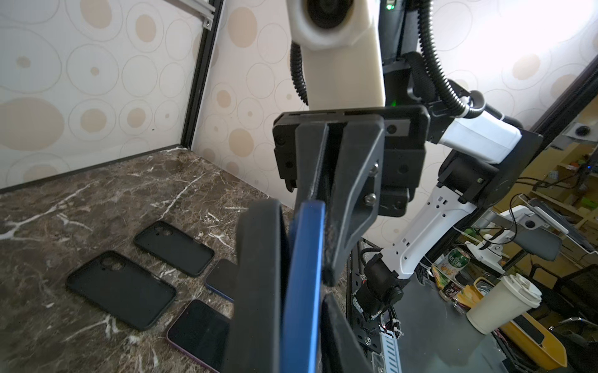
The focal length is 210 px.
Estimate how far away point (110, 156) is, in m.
0.590
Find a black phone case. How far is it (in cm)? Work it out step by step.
Location: (125, 290)
Edges: (83, 264), (162, 312)
Size in the image = √((162 − 83)² + (312 − 264)²) = 92 px
Physical size ≈ 15.2 cm
Distance = focal length × physical size / size in the image = 210 × 15.2 / 92 = 34.7 cm
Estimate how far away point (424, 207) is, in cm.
42.5
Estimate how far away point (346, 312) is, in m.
0.511
